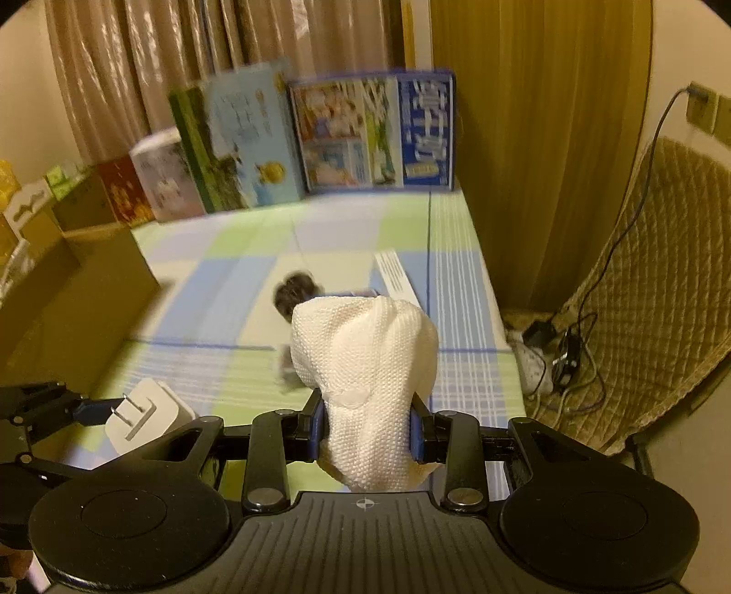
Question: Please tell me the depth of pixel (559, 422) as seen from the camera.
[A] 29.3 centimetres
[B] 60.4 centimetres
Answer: B

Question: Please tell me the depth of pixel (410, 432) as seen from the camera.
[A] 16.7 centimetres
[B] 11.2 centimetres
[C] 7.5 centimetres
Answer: B

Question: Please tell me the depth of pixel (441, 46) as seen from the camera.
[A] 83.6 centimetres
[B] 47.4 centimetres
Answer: B

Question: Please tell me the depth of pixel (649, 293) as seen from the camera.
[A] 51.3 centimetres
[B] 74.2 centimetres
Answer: A

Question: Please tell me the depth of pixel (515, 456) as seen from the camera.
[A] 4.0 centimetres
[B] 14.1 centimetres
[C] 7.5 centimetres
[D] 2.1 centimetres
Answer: C

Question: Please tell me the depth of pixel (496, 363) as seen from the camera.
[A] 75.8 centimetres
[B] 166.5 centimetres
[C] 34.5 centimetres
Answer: C

